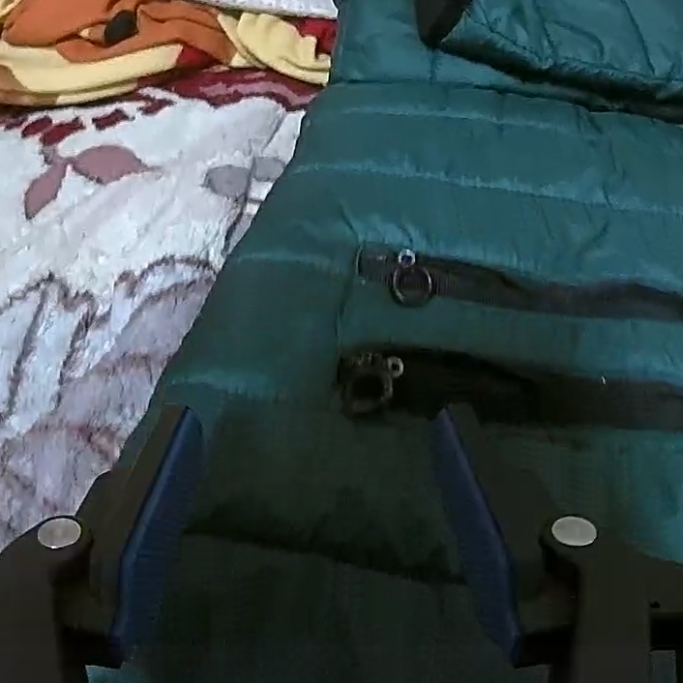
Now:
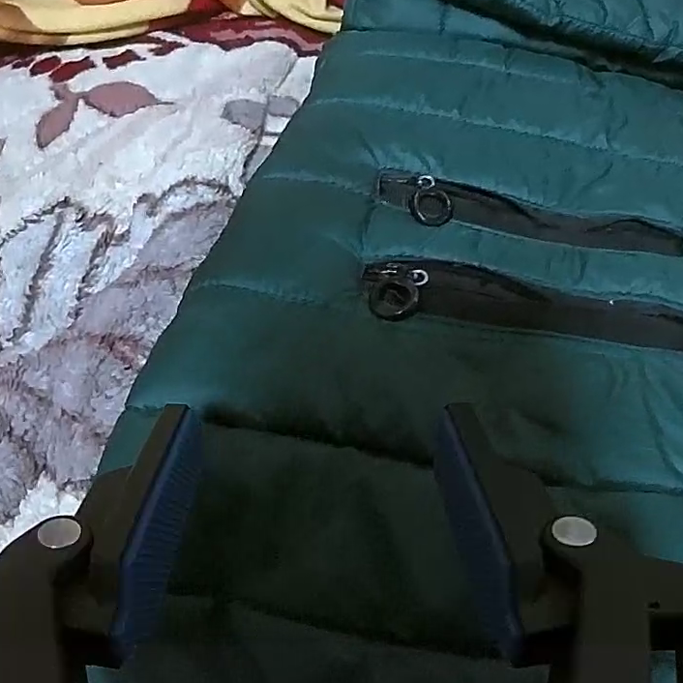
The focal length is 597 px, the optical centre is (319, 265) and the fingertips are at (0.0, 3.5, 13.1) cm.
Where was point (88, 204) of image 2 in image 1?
[71, 281]
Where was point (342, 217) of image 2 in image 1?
[319, 300]
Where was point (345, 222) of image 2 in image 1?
[322, 306]
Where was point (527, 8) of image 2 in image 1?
[519, 51]
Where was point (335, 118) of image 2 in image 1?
[316, 187]
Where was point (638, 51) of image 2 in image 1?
[638, 89]
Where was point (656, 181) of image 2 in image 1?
[657, 236]
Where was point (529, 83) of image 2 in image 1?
[523, 134]
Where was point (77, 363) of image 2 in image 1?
[57, 453]
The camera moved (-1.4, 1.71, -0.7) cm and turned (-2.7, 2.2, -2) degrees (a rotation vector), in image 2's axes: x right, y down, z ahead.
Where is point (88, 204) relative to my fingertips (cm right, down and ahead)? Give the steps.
In image 1: (71, 281)
Lens distortion: noticeable, but triangulation still works here
Corrected for the turn = (71, 281) rotated by (2.7, -2.2, 2) degrees = (44, 244)
Shift in x = 44 - 88 = -44 px
Pixels from centre = 44 - 319 = -275 px
Depth = (focal length * move right - pixels from centre * move ahead) / shift = (597 * (-1.4) - (-275) * (-0.7)) / (-44) = (-835.8 - 192.5) / (-44) = -1028.3 / (-44) = 23.4 cm
Right of the camera ~ -9.6 cm
Down from the camera ~ -2.5 cm
Offset = (right, down, depth) - fingertips = (-9.6, -2.5, 23.4) - (0.0, 3.5, 13.1) = (-9.6, -6.0, 10.3) cm
Would closing now pinch that exact spot? no
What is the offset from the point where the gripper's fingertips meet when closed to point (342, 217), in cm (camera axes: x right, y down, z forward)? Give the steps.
In image 1: (319, 300)
Lens distortion: small
Corrected for the turn = (319, 300) rotated by (2.7, -2.2, 2) degrees = (295, 271)
Shift in y = 271 - 217 = 54 px
Pixels from centre = 271 - 265 = 6 px
Depth = (focal length * move down - pixels from centre * move ahead) / shift = (597 * 1.71 - 6 * (-0.7)) / 54 = (1020.87 - (-4.2)) / 54 = 1025.07 / 54 = 19.0 cm
Right of the camera = (x - centre x) * depth / focal length = (342 - 319) * 19.0 / 597 = 0.7 cm
Down from the camera = (y - centre y) * depth / focal length = (217 - 265) * 19.0 / 597 = -1.5 cm
Offset = (right, down, depth) - fingertips = (0.7, -1.5, 19.0) - (0.0, 3.5, 13.1) = (0.7, -5.0, 5.9) cm
Would closing now pinch that exact spot? no
